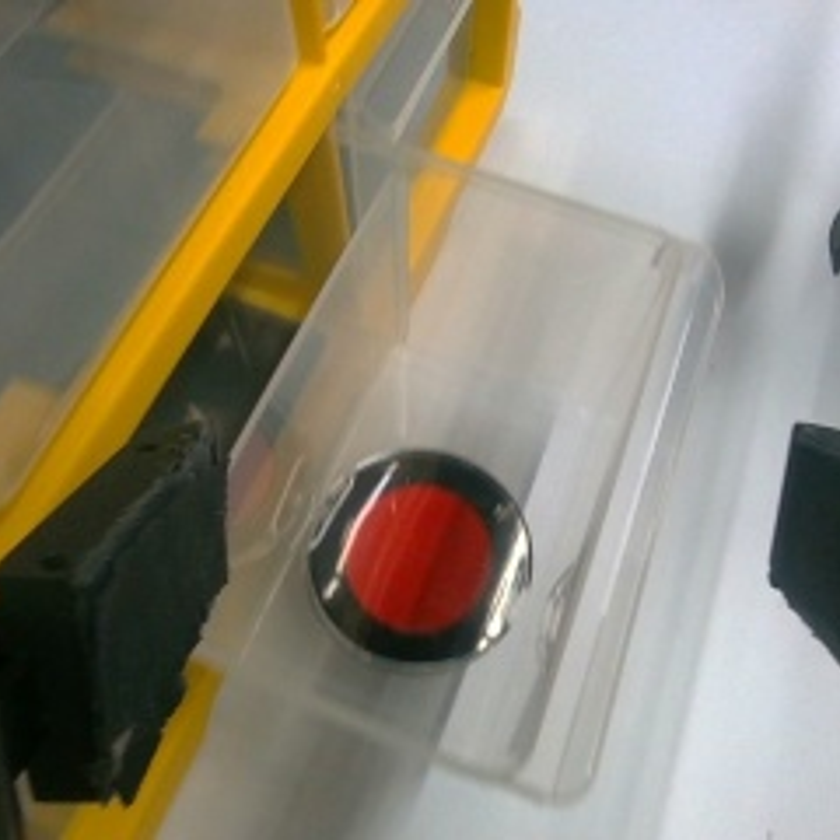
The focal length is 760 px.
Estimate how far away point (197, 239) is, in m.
0.144
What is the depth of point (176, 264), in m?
0.140
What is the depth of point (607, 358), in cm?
27.9
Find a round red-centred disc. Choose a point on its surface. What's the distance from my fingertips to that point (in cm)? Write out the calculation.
Where the fingertips would meet: at (503, 463), depth ≈ 11.2 cm
Round red-centred disc: at (421, 537), depth ≈ 21.3 cm
Ahead = object depth - fingertip depth = 21.3 - 11.2 = 10.1 cm
Right of the fingertips ≈ -1.3 cm
Down from the fingertips ≈ 2.7 cm
Total distance = √(ahead² + right² + down²) = √(10.1² + (-1.3)² + 2.7²) = 10.5 cm
